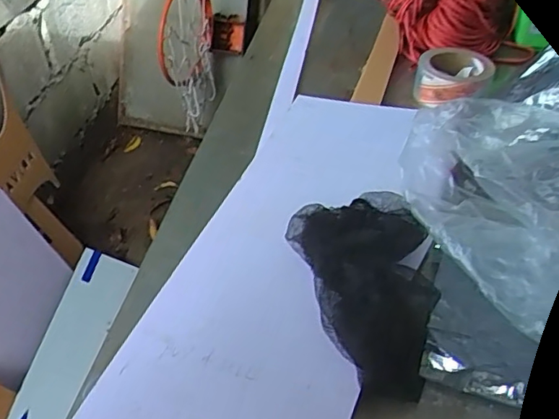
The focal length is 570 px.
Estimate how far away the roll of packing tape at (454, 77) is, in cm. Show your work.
Opposite edges: (414, 77), (493, 77)
Real size ≈ 11.4 cm
Size in the image = 493 − 414 = 79 px
Depth = focal length × real size ÷ size in the image = 570 × 11.4 ÷ 79 = 82.3 cm
